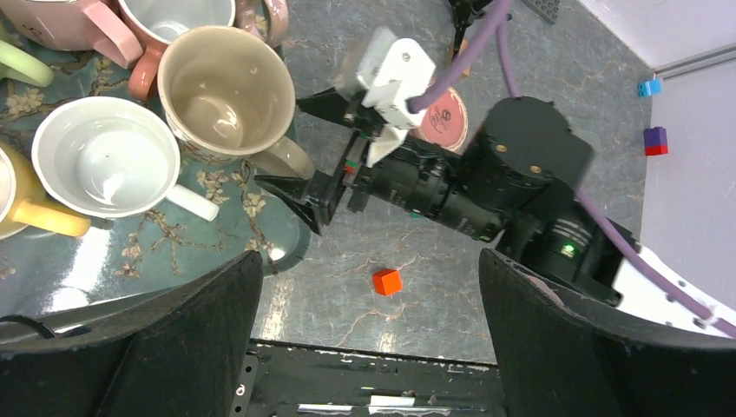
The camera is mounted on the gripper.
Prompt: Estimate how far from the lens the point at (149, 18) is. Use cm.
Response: Looks like 31.8 centimeters.

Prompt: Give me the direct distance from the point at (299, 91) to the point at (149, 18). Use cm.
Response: About 16.2 centimeters, straight-line.

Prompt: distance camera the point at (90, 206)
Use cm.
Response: Approximately 27.2 centimeters.

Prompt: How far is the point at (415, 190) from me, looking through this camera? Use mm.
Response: About 275 millimeters.

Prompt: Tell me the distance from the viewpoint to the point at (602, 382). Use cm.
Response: About 6.9 centimeters.

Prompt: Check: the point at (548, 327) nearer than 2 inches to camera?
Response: No.

